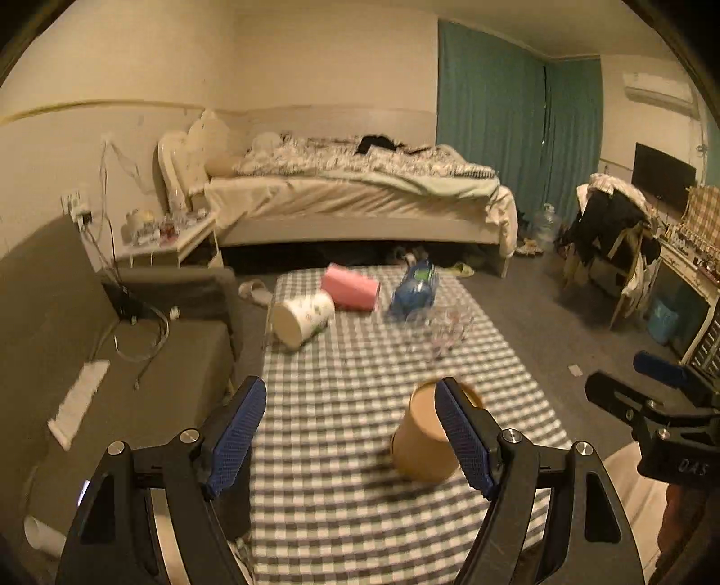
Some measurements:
Q1. Nearer to camera: the white printed cup @ (x=298, y=317), or the blue bottle @ (x=416, y=291)?
A1. the white printed cup

Q2. How broad is the blue bottle @ (x=416, y=291) in cm? Roughly is fine.
A2. 6 cm

Q3. How wide should I open the fingers to get around the white printed cup @ (x=298, y=317) in cm? Roughly is fine.
A3. 6 cm

Q4. real length of the pink cup @ (x=351, y=289) in cm? Roughly is fine.
A4. 10 cm

